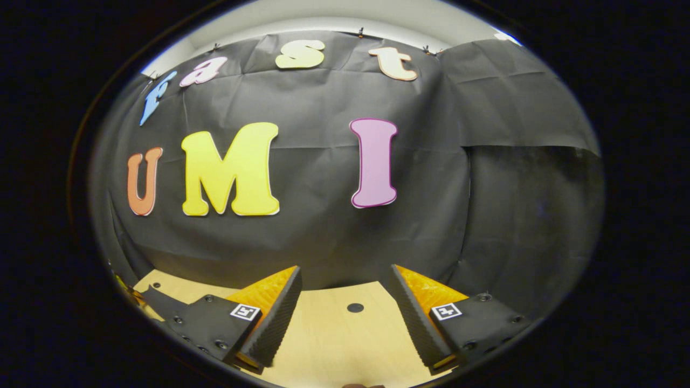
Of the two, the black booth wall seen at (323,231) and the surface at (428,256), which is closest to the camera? black booth wall seen at (323,231)
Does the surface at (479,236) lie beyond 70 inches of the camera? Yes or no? no
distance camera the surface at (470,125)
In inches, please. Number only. 31.0
